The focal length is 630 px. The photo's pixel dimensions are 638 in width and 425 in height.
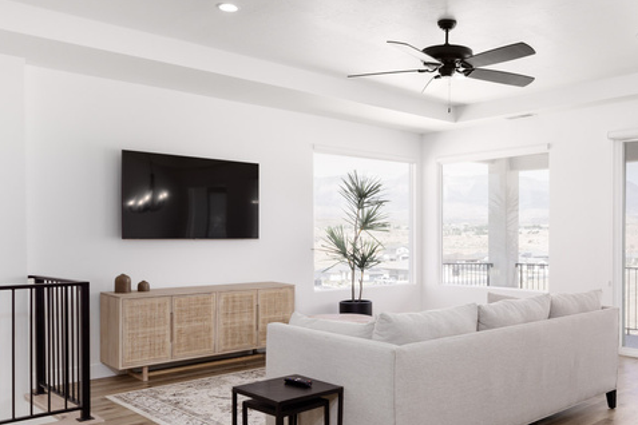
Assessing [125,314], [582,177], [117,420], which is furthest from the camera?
[582,177]

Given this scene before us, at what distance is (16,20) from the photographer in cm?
461

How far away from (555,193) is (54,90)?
5.07 metres

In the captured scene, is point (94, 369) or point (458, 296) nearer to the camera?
point (94, 369)

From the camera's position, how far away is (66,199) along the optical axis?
577 centimetres

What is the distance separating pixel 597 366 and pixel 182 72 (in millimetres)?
4100

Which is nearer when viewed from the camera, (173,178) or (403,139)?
(173,178)

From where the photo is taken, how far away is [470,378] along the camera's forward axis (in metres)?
3.17

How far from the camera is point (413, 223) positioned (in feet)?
27.9

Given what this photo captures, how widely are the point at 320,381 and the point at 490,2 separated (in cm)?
276

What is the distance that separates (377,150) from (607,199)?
295cm

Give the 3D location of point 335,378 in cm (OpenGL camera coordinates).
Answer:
(10, -86, -320)

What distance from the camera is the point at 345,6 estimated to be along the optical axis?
4.39m

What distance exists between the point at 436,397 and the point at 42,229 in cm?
397

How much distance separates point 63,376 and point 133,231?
4.54 feet

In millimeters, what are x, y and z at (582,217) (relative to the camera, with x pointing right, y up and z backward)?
(2877, -51, -6486)

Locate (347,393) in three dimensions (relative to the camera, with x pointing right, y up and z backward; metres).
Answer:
(0.15, -0.91, -3.12)

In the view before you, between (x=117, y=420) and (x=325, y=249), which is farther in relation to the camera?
(x=325, y=249)

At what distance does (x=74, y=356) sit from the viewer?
17.4 feet

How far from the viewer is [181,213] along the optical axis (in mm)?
6262

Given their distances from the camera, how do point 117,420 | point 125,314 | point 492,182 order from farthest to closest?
point 492,182 > point 125,314 > point 117,420

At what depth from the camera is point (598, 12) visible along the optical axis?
4286 mm

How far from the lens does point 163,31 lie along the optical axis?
517 cm
